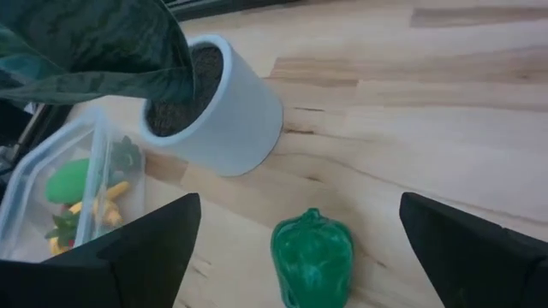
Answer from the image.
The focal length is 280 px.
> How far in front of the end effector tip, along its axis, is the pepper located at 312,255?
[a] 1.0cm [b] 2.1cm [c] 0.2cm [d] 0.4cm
[b] 2.1cm
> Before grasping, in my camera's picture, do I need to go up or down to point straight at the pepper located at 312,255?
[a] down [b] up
[a] down
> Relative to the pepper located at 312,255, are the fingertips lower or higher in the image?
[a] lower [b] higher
[b] higher
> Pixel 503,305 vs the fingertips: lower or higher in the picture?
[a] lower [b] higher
[a] lower
